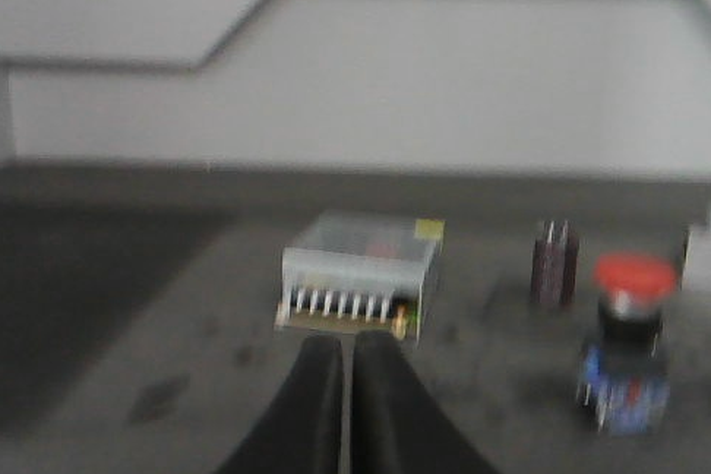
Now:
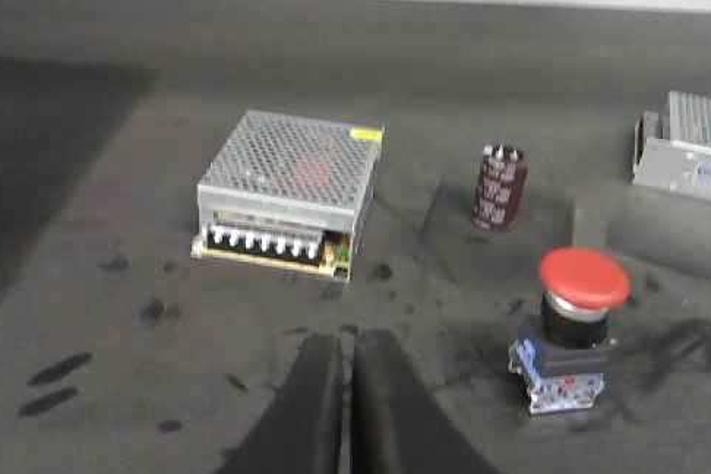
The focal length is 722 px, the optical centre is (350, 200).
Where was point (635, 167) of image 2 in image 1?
[684, 266]
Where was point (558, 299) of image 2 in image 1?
[613, 299]
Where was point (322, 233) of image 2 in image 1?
[393, 298]
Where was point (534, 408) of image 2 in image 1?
[603, 432]
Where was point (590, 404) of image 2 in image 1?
[658, 426]
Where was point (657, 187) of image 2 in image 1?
[707, 288]
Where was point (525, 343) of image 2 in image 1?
[589, 356]
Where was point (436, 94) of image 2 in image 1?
[490, 226]
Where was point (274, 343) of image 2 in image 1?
hidden
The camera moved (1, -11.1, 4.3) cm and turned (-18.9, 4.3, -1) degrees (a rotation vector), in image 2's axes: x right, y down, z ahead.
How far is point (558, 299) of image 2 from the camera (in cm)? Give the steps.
Match in image 1: (613, 299)
Lens distortion: small
Without the rotation = (613, 299) rotated by (18.9, -4.3, 1) degrees = (555, 63)
Disparity in y = 63 - 299 = -236 px
Pixels from centre = 63 - 200 = -137 px
Depth = (focal length · move down - pixels from centre · move ahead) / disparity = (722 · (-11.1) - (-137) · 4.3) / (-236) = (-8014.2 - (-589.1)) / (-236) = -7425.1 / (-236) = 31.5 cm
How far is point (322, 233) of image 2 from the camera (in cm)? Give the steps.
Match in image 1: (393, 298)
Lens distortion: small
Without the rotation = (393, 298) rotated by (18.9, -4.3, 1) degrees = (339, 58)
Disparity in y = 58 - 233 = -175 px
Pixels from centre = 58 - 200 = -142 px
Depth = (focal length · move down - pixels from centre · move ahead) / disparity = (722 · (-11.1) - (-142) · 4.3) / (-175) = (-8014.2 - (-610.6)) / (-175) = -7403.6 / (-175) = 42.3 cm
